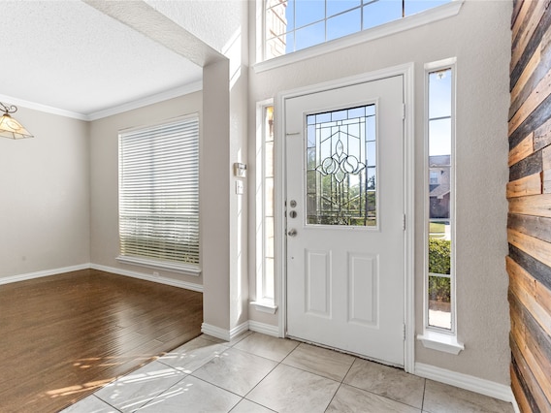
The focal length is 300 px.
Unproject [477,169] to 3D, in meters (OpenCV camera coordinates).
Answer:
(1.25, -0.23, 1.90)

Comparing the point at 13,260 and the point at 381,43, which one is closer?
the point at 381,43

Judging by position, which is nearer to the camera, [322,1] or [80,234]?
[322,1]

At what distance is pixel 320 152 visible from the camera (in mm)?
2423

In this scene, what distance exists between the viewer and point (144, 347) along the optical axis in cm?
245

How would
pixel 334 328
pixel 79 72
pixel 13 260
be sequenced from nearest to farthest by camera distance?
pixel 334 328, pixel 79 72, pixel 13 260

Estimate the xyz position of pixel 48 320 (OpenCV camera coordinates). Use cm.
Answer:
(-235, 118, 298)

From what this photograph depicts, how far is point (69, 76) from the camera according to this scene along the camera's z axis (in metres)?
3.59

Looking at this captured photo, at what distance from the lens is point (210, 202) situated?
2.67m

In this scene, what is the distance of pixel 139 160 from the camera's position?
4746 mm

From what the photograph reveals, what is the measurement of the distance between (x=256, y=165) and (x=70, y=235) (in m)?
4.22

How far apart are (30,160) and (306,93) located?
182 inches

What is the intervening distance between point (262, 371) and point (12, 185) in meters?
4.75

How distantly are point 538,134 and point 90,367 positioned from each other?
3.00 m

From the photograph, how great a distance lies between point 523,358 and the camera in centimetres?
155

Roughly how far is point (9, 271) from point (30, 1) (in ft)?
12.9

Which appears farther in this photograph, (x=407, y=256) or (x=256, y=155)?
(x=256, y=155)

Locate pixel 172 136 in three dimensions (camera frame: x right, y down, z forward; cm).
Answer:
(-155, -105, 439)

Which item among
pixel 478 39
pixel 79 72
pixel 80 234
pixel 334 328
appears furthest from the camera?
pixel 80 234

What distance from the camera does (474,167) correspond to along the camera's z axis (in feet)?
6.26

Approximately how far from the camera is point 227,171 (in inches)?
101

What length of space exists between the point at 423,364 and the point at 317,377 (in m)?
0.72

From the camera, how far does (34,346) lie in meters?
2.41
